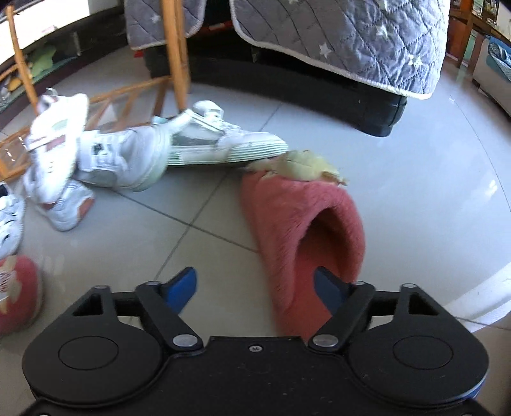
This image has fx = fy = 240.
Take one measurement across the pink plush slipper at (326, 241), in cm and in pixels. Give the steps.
True size ≈ 9.4 cm
Opposite edges: (263, 261), (362, 231)
Apparent size = √((362 − 263)² + (261 − 231)²) = 103 px
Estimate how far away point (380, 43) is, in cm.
23.7
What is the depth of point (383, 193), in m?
0.316
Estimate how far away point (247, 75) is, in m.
0.443
